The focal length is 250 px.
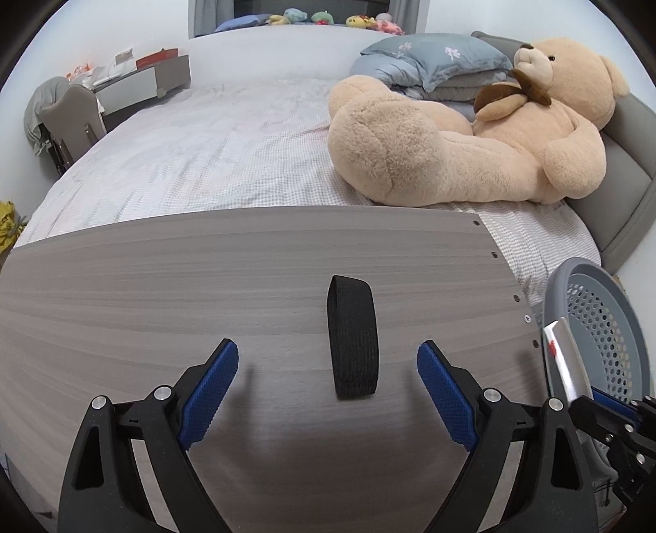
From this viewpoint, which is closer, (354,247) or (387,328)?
(387,328)

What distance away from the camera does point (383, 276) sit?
0.184 m

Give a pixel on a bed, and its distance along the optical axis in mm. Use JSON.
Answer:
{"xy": [205, 155], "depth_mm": 484}

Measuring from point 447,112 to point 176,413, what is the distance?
80.8 centimetres

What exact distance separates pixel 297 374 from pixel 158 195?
1.488ft

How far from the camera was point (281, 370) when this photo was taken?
137mm

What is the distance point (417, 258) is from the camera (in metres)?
0.199

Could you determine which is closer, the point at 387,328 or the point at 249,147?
the point at 387,328

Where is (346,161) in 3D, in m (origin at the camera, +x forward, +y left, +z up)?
(0.319, -0.024, 0.154)

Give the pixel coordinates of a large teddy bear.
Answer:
[471,135]

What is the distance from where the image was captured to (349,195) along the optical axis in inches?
16.18

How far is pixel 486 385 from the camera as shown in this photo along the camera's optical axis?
134 mm

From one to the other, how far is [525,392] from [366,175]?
307 mm

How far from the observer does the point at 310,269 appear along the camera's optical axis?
184mm

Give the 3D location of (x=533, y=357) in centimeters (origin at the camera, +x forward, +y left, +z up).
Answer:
(14.5, -16.6, -6.7)

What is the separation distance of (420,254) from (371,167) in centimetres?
16.1

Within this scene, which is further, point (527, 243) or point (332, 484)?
point (527, 243)

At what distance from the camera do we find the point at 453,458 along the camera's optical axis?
0.106 meters

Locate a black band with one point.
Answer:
(352, 333)

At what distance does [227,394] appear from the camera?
124 millimetres

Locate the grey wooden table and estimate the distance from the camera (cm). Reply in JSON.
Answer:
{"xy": [164, 287], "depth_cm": 16.3}
